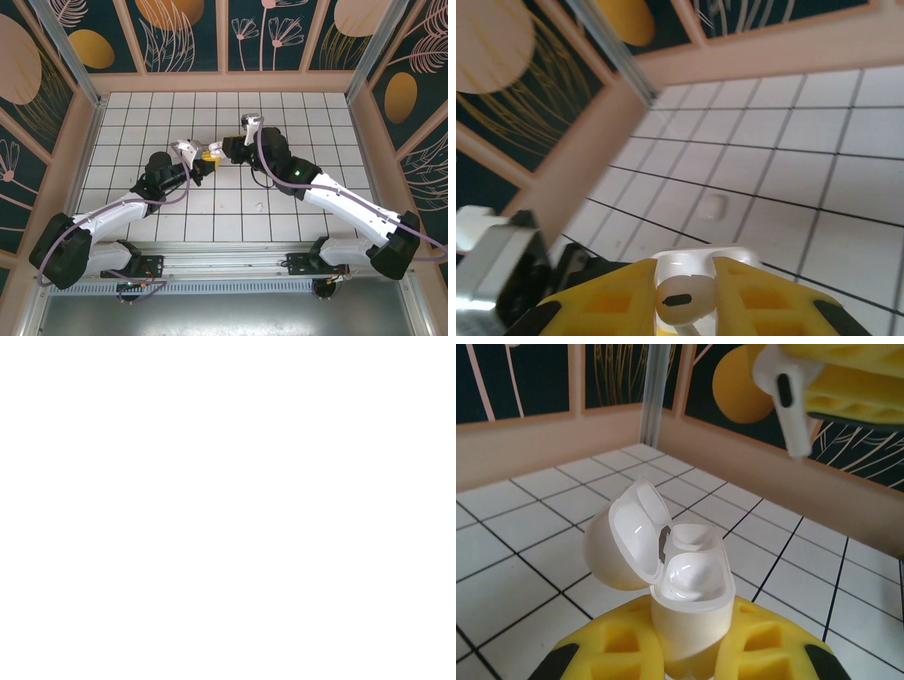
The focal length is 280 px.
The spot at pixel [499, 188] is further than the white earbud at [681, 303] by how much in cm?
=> Around 51.6 cm deeper.
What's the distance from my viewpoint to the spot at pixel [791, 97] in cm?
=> Estimated at 54.7 cm.
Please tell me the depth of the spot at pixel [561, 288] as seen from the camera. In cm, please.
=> 17.0 cm or so.
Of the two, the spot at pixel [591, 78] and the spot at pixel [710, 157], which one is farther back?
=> My answer is the spot at pixel [591, 78].
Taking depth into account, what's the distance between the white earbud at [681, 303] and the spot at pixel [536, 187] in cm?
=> 67.0 cm or so.
